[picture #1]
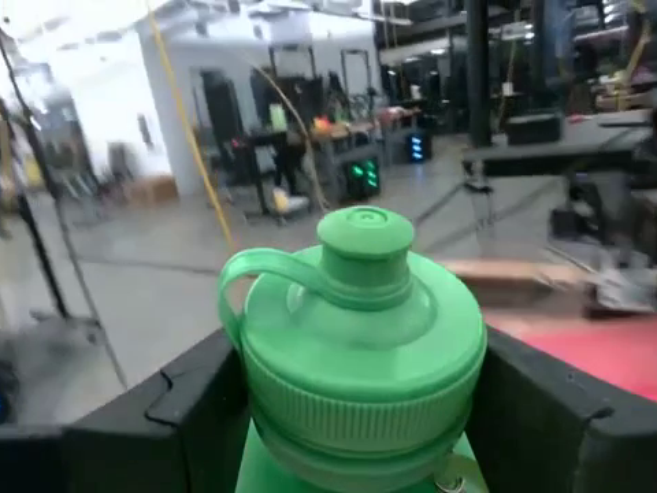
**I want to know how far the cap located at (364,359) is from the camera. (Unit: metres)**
0.07

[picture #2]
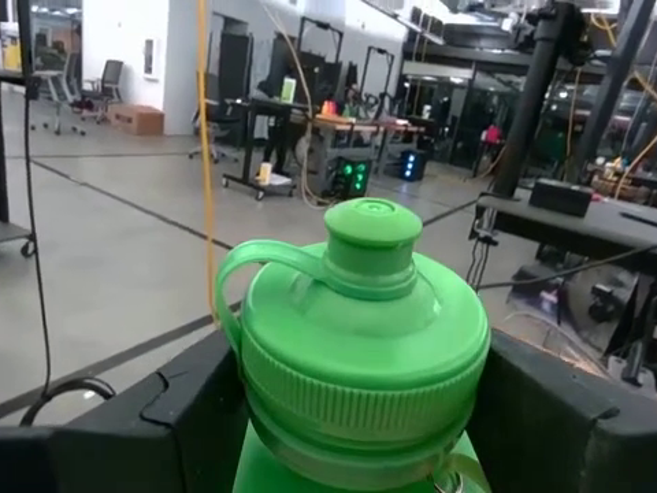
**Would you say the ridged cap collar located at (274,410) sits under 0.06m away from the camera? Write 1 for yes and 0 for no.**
0

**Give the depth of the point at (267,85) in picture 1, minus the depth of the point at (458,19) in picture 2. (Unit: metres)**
-1.31

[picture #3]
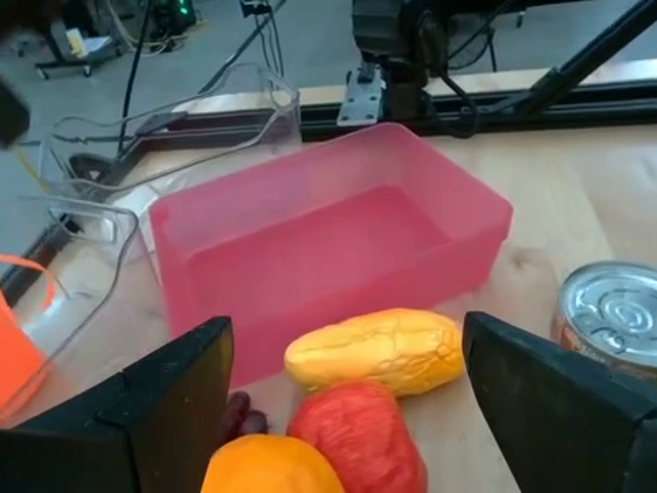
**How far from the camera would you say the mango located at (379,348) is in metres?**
0.26

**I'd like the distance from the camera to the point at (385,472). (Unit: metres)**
0.20

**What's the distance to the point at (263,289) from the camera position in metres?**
0.38

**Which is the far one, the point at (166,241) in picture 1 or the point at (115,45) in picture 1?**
point at (115,45) in picture 1

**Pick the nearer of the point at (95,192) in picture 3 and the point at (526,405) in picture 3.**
point at (526,405) in picture 3

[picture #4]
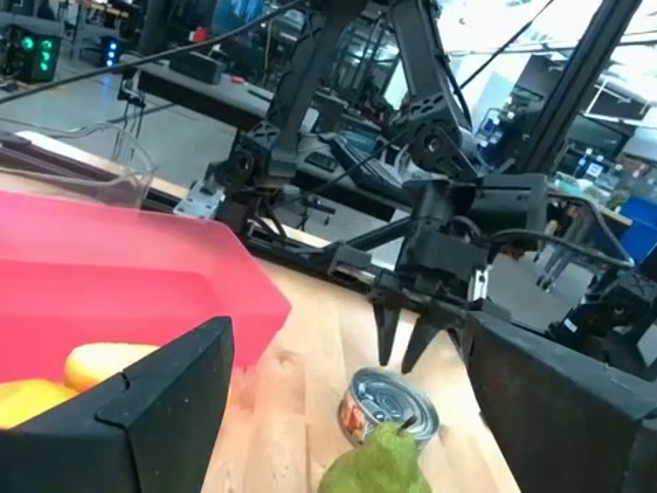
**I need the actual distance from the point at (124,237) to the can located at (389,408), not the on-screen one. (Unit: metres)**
0.32

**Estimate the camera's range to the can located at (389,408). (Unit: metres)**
0.37

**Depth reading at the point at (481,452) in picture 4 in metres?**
0.44

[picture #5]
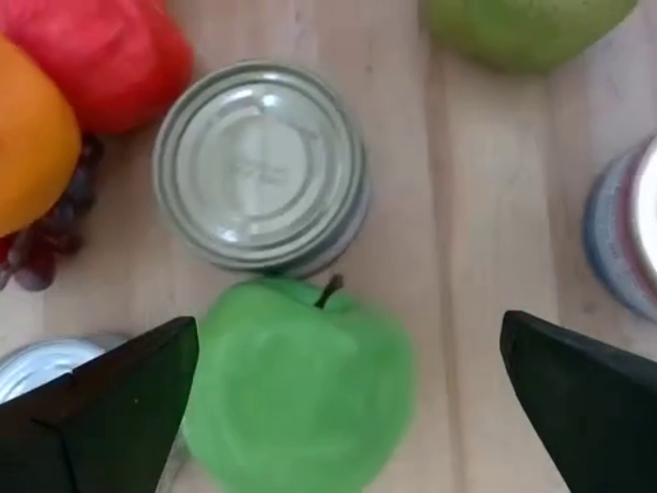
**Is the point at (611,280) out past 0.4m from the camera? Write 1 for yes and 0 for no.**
0

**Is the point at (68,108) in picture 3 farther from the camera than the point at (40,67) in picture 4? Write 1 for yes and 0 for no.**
0

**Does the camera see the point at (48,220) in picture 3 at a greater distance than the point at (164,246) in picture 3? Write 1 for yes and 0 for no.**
1

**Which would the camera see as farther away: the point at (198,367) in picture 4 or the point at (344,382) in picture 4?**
point at (344,382) in picture 4

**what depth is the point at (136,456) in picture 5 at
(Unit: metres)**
0.08

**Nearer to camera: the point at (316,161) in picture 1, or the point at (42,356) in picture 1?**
point at (42,356) in picture 1

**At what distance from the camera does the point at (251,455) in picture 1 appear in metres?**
0.10

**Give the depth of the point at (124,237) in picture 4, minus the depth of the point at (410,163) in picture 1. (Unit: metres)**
-5.46

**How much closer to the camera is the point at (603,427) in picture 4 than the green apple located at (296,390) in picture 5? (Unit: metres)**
0.07

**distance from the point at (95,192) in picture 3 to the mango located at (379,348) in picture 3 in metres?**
0.42

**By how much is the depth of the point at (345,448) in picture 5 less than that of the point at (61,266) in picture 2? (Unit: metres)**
2.21

